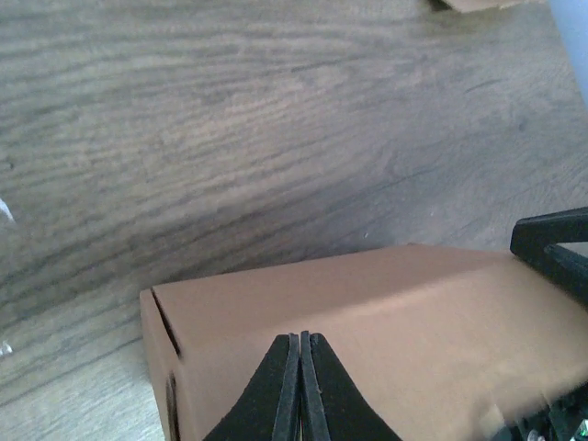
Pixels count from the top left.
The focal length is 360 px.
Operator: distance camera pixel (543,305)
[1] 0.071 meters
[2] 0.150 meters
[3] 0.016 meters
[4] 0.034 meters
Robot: 2
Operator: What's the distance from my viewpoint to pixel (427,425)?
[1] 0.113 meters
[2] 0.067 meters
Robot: 1
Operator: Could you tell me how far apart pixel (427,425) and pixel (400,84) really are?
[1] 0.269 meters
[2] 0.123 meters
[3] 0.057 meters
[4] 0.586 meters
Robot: 1
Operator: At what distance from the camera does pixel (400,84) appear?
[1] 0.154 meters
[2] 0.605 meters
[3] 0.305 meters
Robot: 3
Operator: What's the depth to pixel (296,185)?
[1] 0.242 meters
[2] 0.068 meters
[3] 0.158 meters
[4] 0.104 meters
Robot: 1
